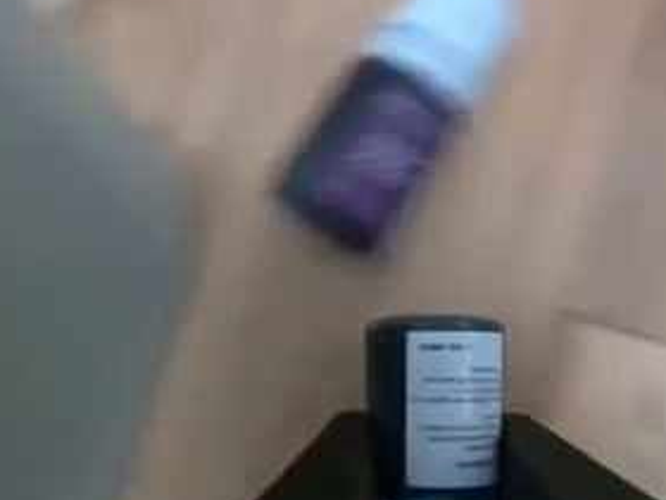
- If I'm looking through this camera, how far away is the small black bottle @ (431, 425)? Answer in mm.
- It's roughly 91 mm from the lens.
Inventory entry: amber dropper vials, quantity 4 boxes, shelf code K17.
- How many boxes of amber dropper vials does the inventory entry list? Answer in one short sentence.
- The entry lists 4 boxes.
- Does point (300, 475) fall at a range of less than 41 mm from the camera? True or false?
- False.
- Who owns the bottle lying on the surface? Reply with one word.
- Unknown
- Can you measure the purple bottle @ (393, 122) to the small black bottle @ (431, 425)? Answer in mm.
- 39 mm
- Depth estimate for point (210, 472), please. Answer in mm.
- Roughly 115 mm.
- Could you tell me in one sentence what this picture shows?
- A black gripper holds a dark cylindrical container with a white printed label above a wood-toned surface, where a blurry purple bottle with a pale cap lies near a grey area on the left.
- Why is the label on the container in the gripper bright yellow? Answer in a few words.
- It's white, not yellow.
